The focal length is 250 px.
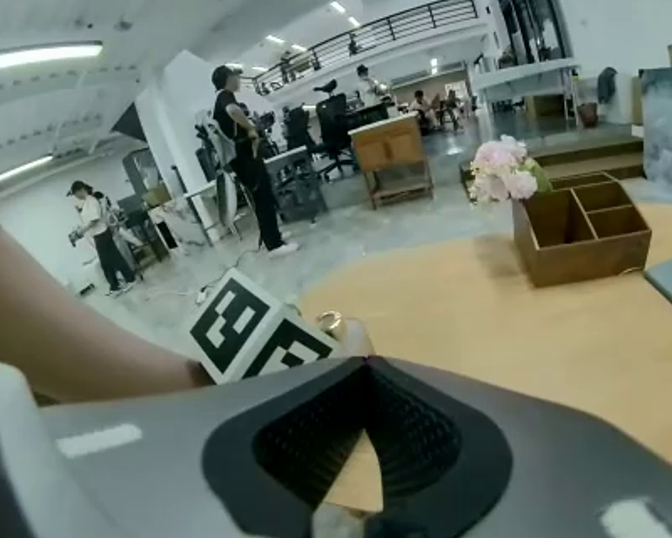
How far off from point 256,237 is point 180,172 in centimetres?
156.2

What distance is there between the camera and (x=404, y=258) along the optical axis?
0.545 meters

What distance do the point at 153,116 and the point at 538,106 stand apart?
548.4cm

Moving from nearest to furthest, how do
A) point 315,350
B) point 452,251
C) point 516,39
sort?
point 315,350
point 452,251
point 516,39

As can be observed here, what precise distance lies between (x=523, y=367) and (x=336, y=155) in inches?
125.82

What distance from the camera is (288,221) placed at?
293.9 cm

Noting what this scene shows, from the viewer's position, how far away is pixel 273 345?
0.169m

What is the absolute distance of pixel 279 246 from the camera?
2.281m

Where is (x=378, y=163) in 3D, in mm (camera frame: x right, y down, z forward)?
(354, -887, 2001)

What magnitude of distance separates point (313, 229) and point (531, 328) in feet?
7.482

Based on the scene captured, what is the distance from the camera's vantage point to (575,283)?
287 mm

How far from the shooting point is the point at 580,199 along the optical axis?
0.295 meters

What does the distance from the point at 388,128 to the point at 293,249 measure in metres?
1.278

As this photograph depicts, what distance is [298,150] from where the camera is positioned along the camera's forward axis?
97.02 inches

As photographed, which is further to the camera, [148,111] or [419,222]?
[148,111]

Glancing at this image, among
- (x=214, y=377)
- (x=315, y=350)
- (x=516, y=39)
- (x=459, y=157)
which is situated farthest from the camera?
(x=516, y=39)

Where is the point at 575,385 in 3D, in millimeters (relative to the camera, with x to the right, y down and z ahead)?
(247, 135, 194)

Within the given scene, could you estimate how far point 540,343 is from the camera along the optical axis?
0.253m

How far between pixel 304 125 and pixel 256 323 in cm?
327.5

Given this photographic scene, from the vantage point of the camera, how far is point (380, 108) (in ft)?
9.887

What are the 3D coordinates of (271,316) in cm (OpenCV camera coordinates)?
(-4.2, 3.2, 16.7)

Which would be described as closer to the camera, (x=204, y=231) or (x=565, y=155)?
(x=565, y=155)

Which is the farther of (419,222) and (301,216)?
(301,216)
